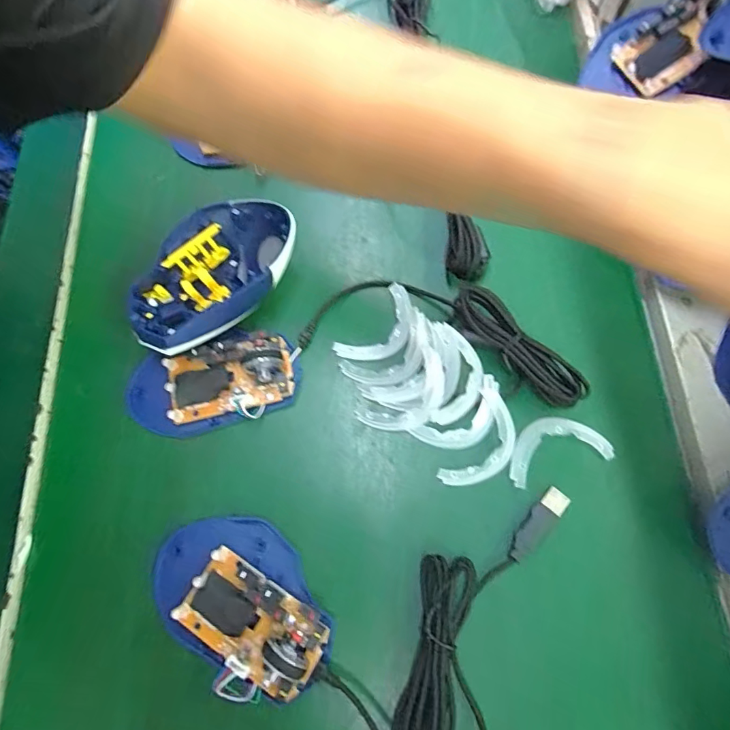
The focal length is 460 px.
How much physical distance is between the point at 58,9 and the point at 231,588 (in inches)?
10.70

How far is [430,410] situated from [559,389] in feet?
0.258

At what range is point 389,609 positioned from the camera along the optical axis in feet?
0.862

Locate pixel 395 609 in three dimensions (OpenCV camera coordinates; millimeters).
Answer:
(17, 138, 262)

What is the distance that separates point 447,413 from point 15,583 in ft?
0.900

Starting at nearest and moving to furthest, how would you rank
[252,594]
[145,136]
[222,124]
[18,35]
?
[18,35], [222,124], [252,594], [145,136]

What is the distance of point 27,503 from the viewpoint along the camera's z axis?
0.942ft

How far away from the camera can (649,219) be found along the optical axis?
5.01 inches

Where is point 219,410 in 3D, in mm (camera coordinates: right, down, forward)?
(-93, 29, 295)

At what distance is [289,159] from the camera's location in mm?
215

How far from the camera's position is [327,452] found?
0.964ft

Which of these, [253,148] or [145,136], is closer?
[253,148]

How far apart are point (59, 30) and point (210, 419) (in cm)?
20.4

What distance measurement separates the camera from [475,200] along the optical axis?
175 millimetres

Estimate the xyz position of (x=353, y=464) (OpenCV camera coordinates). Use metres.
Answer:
(-0.007, 0.062, 0.290)

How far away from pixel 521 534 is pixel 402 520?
0.223ft

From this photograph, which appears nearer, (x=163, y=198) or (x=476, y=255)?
(x=476, y=255)

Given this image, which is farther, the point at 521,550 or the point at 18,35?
the point at 521,550

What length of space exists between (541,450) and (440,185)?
0.178 metres

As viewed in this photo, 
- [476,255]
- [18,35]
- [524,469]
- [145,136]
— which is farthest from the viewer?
[145,136]

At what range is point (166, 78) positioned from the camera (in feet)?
0.660

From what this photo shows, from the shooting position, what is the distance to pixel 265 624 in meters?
0.254

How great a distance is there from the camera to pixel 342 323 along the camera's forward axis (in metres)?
0.333
